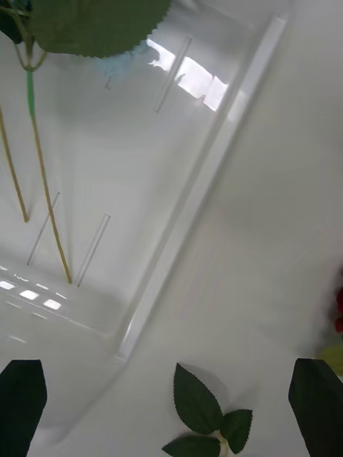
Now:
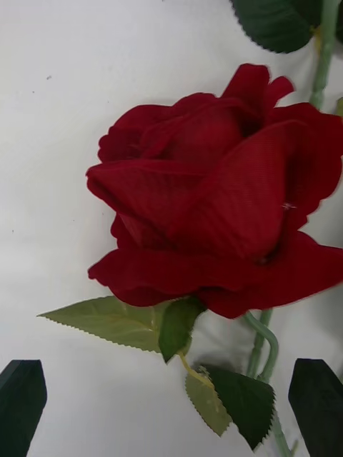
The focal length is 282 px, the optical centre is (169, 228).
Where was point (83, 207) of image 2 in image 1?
[314, 298]
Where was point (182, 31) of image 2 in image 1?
out of view
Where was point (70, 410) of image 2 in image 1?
[274, 408]
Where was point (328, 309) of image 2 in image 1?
out of view
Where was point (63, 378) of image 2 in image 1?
[277, 387]
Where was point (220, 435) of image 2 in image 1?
out of view
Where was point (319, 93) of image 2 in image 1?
out of view
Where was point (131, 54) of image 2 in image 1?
out of view
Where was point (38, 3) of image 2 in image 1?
[319, 213]
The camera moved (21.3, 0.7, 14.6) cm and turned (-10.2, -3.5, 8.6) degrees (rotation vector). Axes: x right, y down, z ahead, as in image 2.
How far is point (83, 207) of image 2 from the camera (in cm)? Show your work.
In image 1: (314, 298)
Lens distortion: small
With the camera's turn undone = (314, 298) rotated by (10.2, 3.5, -8.6) degrees = (338, 224)
Shift in x = 338 - 83 = 255 px
Pixels from centre = 338 - 169 = 169 px
Depth = (focal length * move right - pixels from centre * move ahead) / shift = (282 * 21.3 - 169 * 14.6) / 255 = (6006.6 - 2467.4) / 255 = 3539.2 / 255 = 13.9 cm
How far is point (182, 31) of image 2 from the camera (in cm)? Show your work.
In image 1: out of view, so can't triangulate
Estimated depth ≈ 11.8 cm
